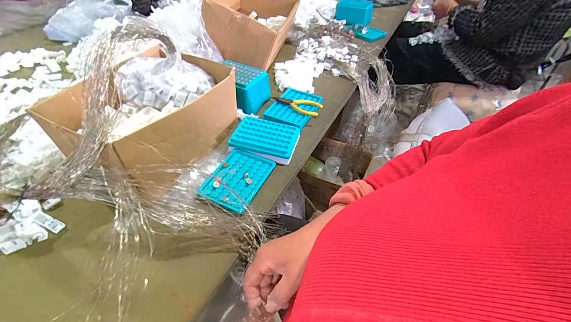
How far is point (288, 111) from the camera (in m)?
0.658
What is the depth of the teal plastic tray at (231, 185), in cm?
52.2
